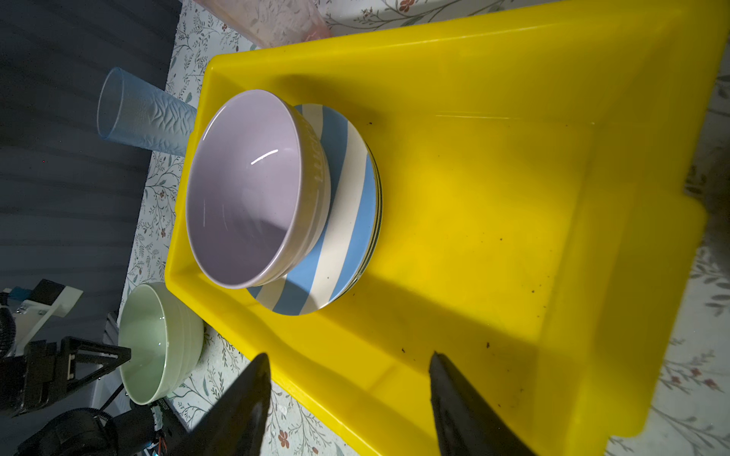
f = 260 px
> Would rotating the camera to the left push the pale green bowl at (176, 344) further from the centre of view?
no
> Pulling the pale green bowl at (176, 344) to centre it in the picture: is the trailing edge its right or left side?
left
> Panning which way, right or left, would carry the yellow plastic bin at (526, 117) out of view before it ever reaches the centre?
left
